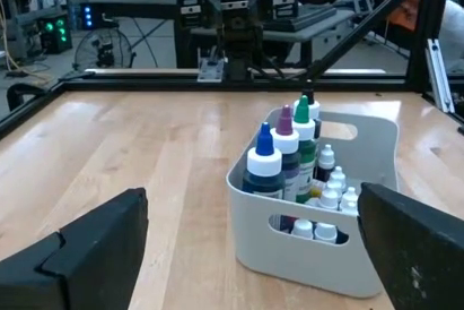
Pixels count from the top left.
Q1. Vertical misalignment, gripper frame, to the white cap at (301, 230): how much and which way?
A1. down by 11.5 centimetres

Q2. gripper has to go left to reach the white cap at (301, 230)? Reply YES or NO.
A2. NO

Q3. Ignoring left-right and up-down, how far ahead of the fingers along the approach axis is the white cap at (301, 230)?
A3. about 14.6 centimetres

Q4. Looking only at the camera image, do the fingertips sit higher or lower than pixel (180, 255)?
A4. higher

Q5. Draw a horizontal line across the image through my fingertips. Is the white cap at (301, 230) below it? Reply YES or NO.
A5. YES

